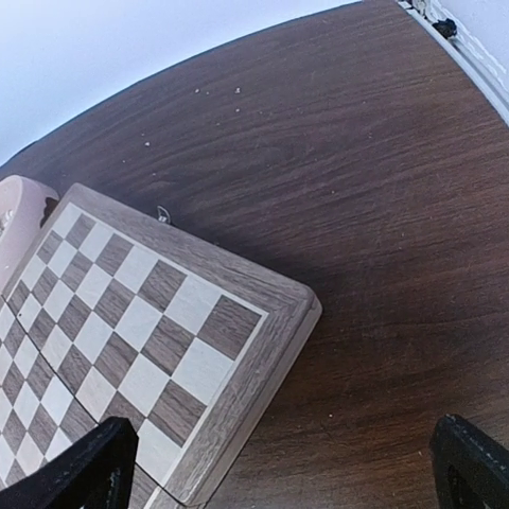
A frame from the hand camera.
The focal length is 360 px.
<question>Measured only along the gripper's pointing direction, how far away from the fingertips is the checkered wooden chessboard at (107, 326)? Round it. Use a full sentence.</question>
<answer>Looking down the gripper's axis, the fingertips are behind the checkered wooden chessboard at (107, 326) by 0.13 m.</answer>
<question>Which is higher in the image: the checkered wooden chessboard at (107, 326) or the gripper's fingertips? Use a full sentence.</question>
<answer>In the image, the checkered wooden chessboard at (107, 326) appears higher than the gripper's fingertips.</answer>
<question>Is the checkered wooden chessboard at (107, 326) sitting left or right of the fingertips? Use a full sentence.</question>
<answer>With the gripper as reference, the checkered wooden chessboard at (107, 326) sits to the left.</answer>
